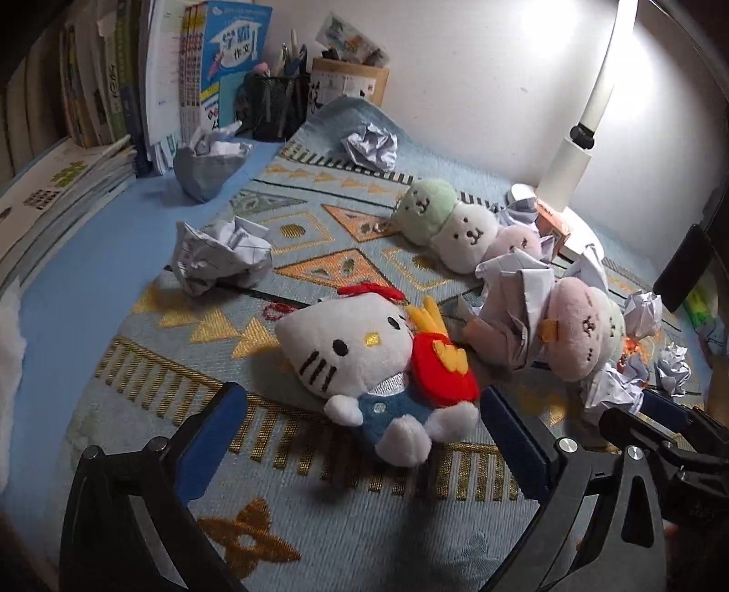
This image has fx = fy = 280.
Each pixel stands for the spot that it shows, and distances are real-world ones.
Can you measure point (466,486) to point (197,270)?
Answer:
165 millimetres
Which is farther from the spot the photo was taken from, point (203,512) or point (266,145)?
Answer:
point (266,145)
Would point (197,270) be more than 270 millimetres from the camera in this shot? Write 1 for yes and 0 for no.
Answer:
0
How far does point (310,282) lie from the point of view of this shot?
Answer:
167 millimetres
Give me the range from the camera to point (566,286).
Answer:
111 millimetres
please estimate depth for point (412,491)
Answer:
101 millimetres
